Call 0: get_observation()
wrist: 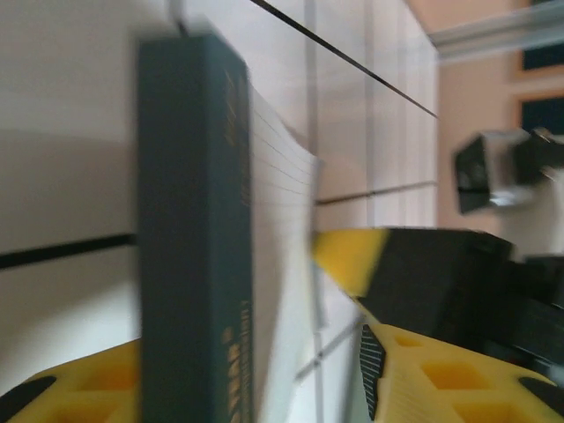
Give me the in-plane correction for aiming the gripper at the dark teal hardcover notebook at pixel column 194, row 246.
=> 1.1 cm to the left / 5.0 cm up.
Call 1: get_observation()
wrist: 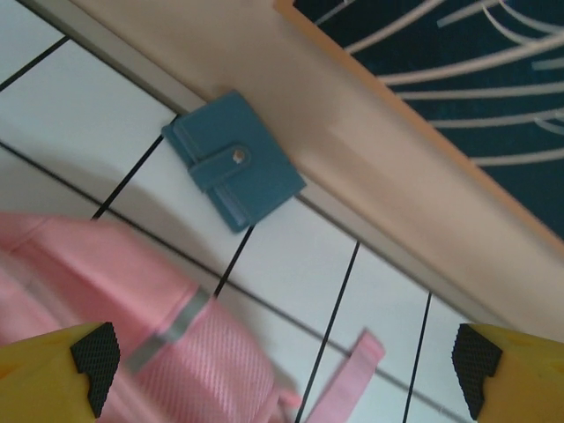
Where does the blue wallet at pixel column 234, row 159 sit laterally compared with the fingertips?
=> 4.0 cm to the left.
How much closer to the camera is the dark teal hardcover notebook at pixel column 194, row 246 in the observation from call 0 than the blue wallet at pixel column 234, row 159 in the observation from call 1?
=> 23.9 cm.
